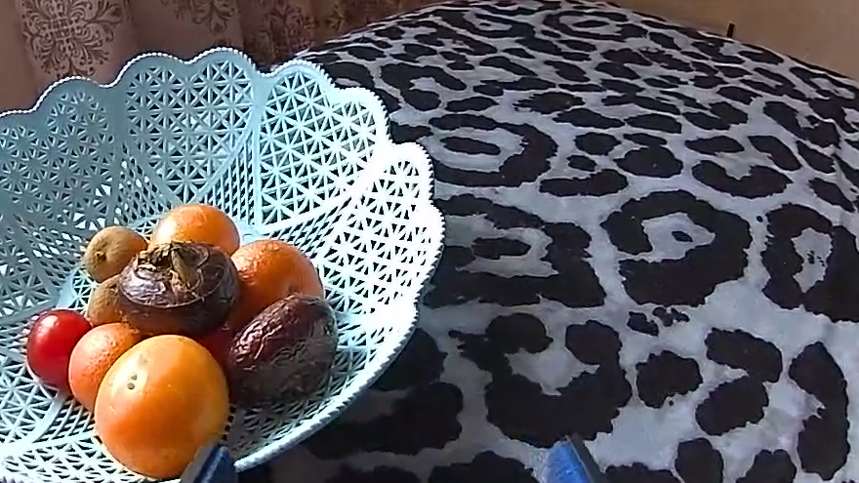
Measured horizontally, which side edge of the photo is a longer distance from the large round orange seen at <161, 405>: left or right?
right
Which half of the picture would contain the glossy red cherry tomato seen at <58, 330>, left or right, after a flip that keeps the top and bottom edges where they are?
right
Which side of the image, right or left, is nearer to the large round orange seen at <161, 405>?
left
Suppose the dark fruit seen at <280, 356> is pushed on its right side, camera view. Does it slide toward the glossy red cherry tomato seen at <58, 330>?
yes
